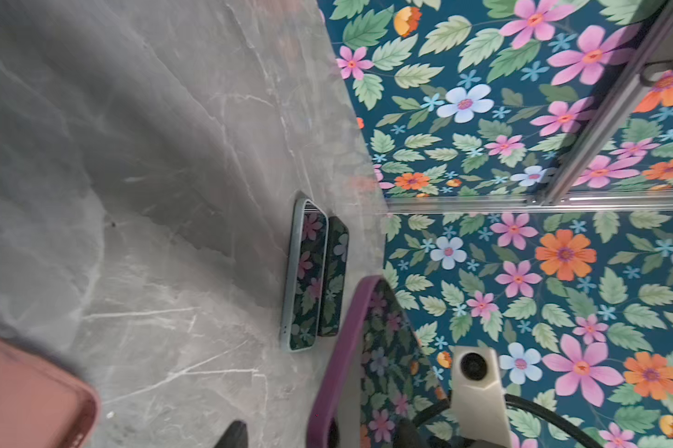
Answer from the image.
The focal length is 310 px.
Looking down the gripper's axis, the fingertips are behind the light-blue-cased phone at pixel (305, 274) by 224 millimetres.
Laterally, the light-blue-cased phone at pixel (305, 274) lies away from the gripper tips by 15 millimetres to the left.
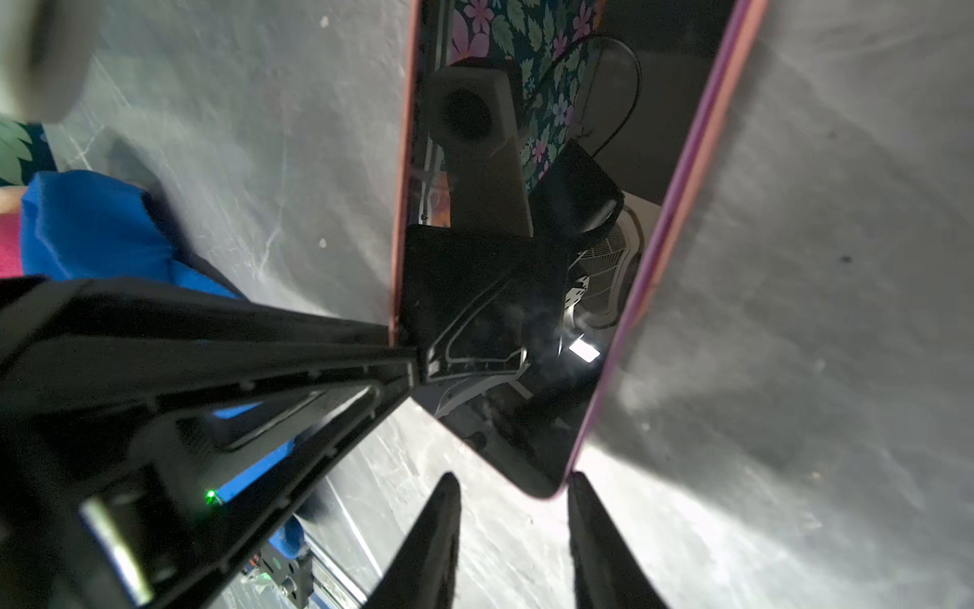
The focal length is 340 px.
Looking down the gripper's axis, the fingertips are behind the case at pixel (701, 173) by 15 millimetres.
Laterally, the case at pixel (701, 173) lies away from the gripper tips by 43 millimetres to the right.
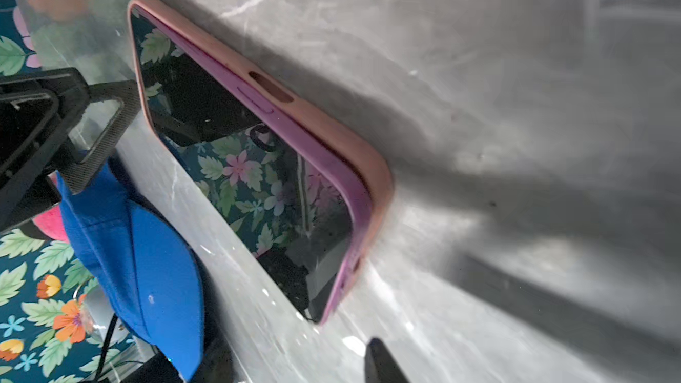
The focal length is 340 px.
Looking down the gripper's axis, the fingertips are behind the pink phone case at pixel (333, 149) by 30 millimetres.
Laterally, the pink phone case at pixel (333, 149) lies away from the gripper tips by 13 millimetres to the right.
